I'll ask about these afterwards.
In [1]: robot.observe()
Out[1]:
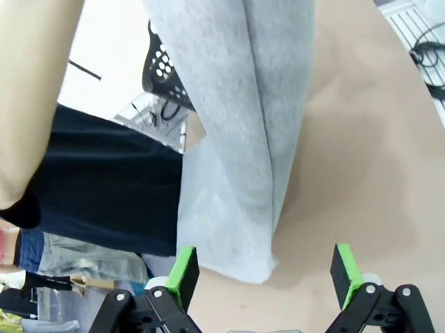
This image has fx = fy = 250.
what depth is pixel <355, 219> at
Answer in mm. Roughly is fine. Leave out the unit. 345
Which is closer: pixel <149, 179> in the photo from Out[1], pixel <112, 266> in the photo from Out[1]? pixel <149, 179> in the photo from Out[1]
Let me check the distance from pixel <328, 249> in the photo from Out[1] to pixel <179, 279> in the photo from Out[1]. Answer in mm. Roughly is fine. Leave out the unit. 328
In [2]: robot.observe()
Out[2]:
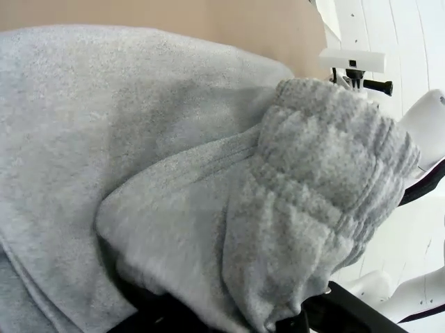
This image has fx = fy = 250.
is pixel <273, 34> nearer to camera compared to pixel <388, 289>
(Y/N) Y
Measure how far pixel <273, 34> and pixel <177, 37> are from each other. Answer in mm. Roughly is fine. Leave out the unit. 170
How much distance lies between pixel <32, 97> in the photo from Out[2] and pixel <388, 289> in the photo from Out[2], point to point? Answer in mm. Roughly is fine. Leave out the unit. 856
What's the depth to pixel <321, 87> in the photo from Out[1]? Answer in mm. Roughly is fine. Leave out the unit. 454
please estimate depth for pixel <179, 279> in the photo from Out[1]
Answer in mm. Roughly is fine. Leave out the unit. 100
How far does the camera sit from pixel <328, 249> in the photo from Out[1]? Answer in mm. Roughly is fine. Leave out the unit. 358
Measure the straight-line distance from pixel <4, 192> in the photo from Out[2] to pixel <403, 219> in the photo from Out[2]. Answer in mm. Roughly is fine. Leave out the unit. 1876
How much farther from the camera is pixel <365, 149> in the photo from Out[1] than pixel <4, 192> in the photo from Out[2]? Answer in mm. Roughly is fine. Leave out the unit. 296
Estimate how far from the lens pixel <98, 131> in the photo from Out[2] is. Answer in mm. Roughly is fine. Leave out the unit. 104
